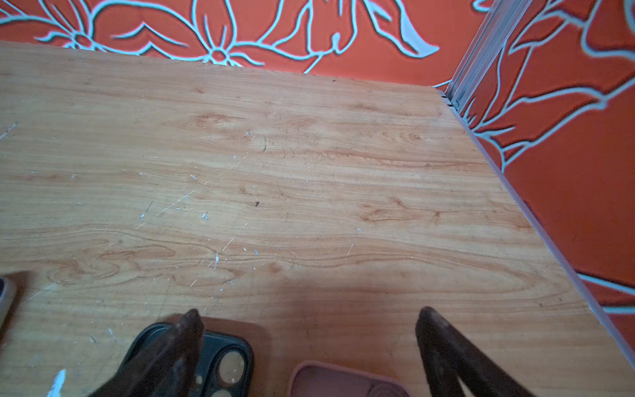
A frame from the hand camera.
**Question:** Work out how far the pink case at (343, 381) is from the camera's viewpoint. I need it in centimetres. Use a full sentence.
**Answer:** The estimated depth of the pink case at (343, 381) from the camera is 13.6cm.

**Question:** Between point (80, 226) and point (217, 40), what's closest to the camera? Use a full sentence.
**Answer:** Measured from the camera, the closer of point (80, 226) and point (217, 40) is point (80, 226).

**Question:** Guess how far point (353, 348) is from the lens. I need it in centimetres. Use a full sentence.
**Answer:** The distance from the camera to point (353, 348) is 14.8cm.

**Question:** camera distance: point (195, 153) less than point (224, 249)? Write 1 for yes and 0 for no.
**Answer:** 0

